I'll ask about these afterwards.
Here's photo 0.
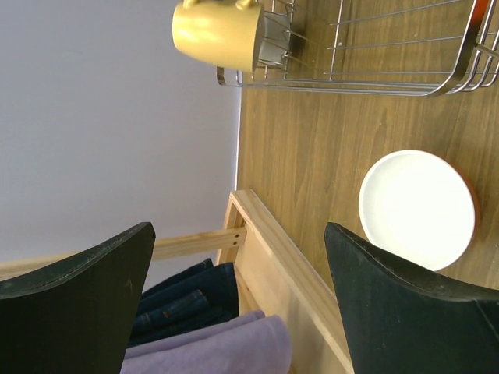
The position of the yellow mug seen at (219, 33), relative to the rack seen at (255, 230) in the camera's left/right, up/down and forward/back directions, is 45mm to the left, 259mm up and 217mm back.
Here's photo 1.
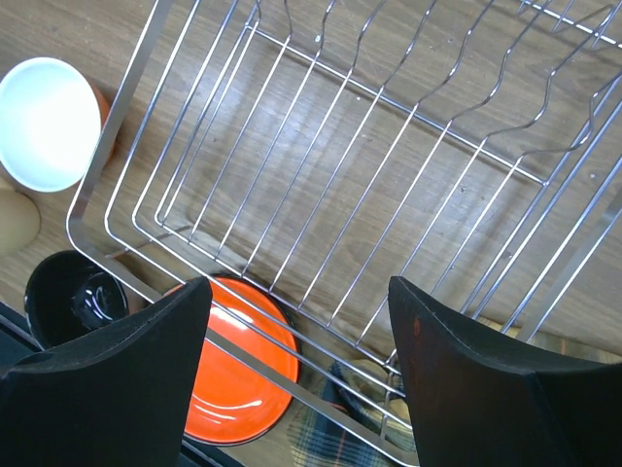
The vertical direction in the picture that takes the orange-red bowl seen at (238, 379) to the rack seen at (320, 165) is up.
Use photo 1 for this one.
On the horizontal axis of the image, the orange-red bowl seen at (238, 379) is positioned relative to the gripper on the left.
